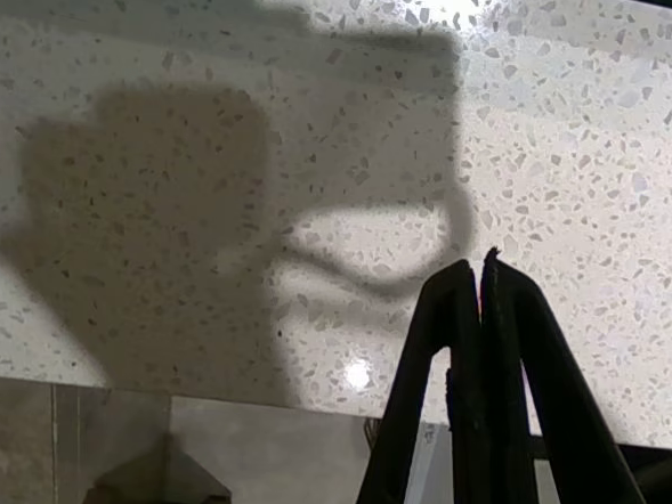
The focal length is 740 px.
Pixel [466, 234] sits 0.263 metres from the camera.
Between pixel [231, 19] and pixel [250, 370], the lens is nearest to pixel [231, 19].
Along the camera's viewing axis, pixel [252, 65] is 0.242 metres out.
